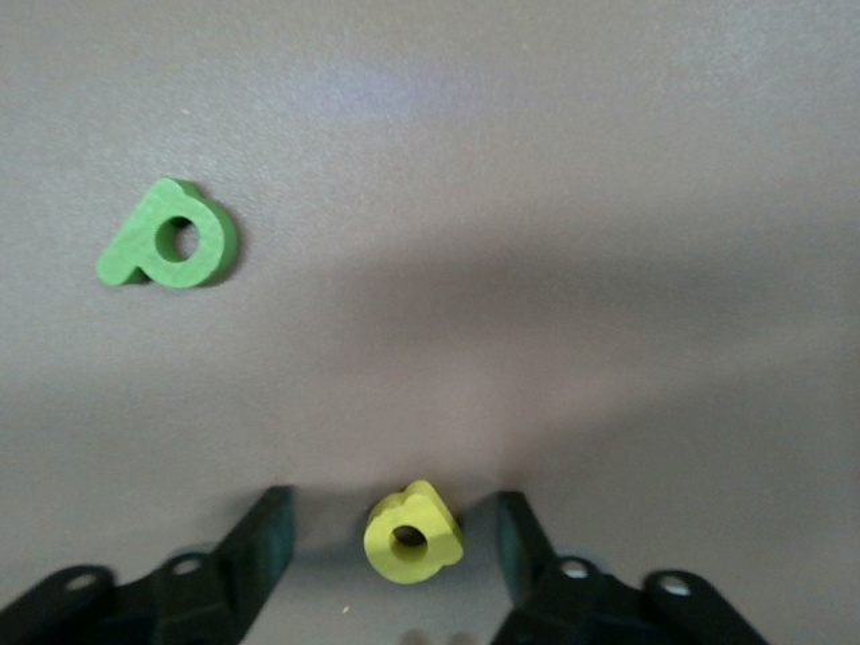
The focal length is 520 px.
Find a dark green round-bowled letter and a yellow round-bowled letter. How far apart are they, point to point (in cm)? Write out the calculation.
Dark green round-bowled letter: pixel (168, 241), depth ≈ 13.5 cm
Yellow round-bowled letter: pixel (414, 539), depth ≈ 15.2 cm
Gap in the image plane ≈ 10.6 cm
Depth gap = 15.2 - 13.5 = 1.7 cm
Straight-line distance = √(gap in the image plane² + depth gap²) = √(10.6² + 1.7²) = 10.7 cm
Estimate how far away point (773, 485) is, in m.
0.148
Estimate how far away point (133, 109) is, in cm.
13.1
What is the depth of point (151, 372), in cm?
14.4
